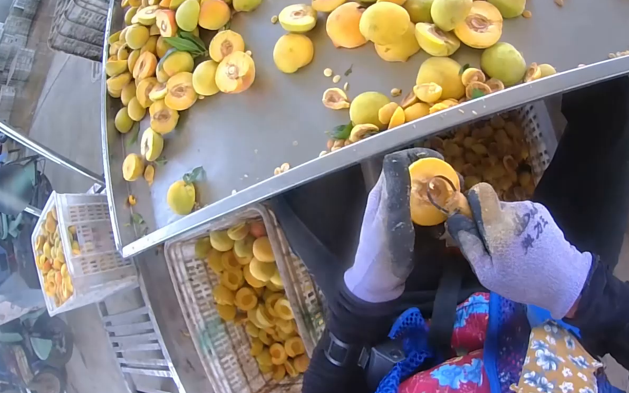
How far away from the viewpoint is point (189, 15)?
19.83 inches

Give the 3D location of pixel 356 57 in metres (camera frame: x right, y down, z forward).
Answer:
(0.057, -0.203, 0.437)

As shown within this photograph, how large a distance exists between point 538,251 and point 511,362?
0.12m

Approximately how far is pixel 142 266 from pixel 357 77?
1.00 metres

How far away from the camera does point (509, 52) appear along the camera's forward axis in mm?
317

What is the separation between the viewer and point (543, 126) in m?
0.46

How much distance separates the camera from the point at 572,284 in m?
0.20

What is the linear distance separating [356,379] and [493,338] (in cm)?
15.8

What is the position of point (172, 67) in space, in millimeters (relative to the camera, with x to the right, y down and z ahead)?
(-267, -235, 521)

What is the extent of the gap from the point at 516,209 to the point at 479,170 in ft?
1.48

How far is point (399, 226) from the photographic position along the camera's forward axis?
254 millimetres

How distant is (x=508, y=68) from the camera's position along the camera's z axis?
0.32m

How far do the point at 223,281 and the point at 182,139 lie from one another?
0.44 meters

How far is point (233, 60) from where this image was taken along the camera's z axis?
18.91 inches

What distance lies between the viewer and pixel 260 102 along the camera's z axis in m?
0.50

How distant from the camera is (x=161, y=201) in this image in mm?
605

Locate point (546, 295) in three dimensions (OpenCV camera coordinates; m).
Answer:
(0.187, 0.081, 0.204)

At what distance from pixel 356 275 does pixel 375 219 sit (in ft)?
0.20
